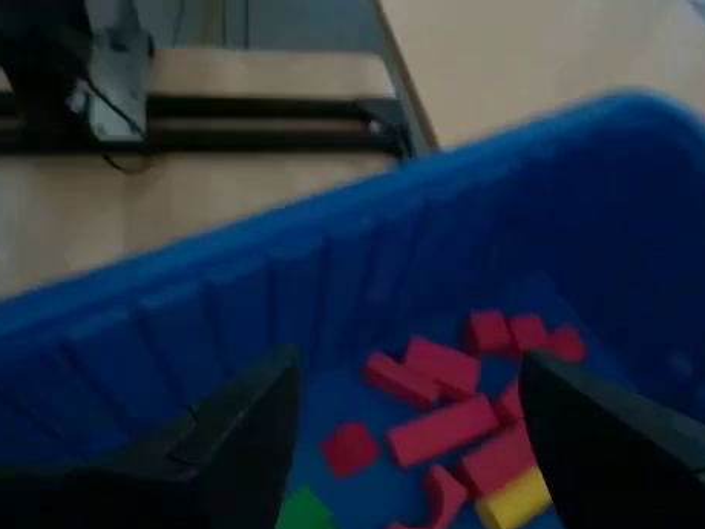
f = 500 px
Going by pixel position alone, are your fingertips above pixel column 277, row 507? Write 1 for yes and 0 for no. 1.
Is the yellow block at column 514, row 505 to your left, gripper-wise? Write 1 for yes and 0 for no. 0
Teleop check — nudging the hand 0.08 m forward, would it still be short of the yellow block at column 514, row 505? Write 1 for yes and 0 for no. 1
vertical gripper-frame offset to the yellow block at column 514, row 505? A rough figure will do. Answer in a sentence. For the arm to point straight at the yellow block at column 514, row 505, its up/down shift in the gripper's own frame is 0.22 m down.
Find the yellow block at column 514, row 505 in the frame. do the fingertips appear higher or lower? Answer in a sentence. The fingertips are higher in the frame.
